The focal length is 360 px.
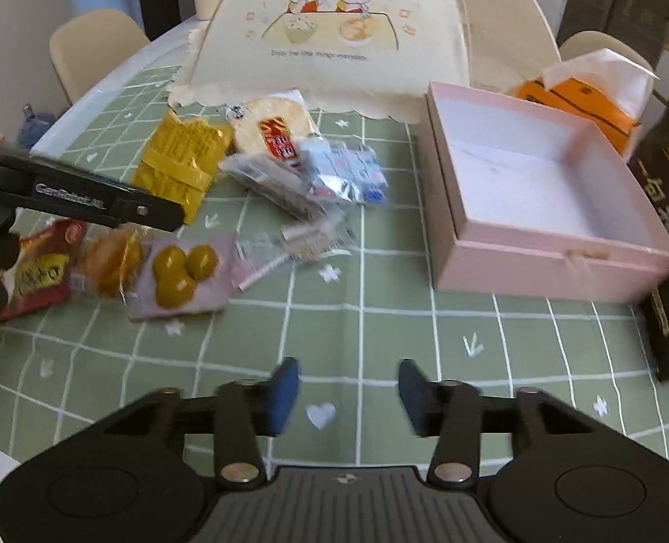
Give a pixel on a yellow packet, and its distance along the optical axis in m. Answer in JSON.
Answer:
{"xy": [178, 162], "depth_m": 0.269}

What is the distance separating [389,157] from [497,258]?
166 mm

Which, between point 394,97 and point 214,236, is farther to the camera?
point 394,97

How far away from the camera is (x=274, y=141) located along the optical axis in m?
0.304

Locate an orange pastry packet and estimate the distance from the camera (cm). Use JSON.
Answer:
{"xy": [110, 259], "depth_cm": 23.0}

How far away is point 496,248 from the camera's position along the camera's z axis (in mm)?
200

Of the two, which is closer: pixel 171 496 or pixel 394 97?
pixel 171 496

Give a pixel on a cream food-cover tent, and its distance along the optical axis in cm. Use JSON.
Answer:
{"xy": [333, 27], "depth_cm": 35.2}

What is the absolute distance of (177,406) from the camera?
0.078 metres

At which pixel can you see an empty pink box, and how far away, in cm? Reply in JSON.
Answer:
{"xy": [536, 191], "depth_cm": 31.1}

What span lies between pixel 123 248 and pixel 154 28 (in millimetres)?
3431

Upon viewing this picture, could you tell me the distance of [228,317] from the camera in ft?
0.741

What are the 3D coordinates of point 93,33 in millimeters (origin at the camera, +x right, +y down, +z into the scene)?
(-740, -734, 735)

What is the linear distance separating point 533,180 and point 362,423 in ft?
0.956

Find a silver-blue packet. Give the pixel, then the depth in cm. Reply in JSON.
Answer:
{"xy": [343, 172], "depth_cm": 28.0}

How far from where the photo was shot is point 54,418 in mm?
173

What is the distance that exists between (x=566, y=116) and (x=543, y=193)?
97 mm

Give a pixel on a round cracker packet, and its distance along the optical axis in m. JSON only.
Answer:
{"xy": [275, 128], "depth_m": 0.307}

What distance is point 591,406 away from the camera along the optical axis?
0.186 metres

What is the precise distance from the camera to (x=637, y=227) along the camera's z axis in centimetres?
23.1

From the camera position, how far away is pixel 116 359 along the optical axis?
0.668 ft

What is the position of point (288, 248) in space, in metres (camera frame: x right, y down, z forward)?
(-0.032, -0.016, 0.256)

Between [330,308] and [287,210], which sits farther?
[287,210]
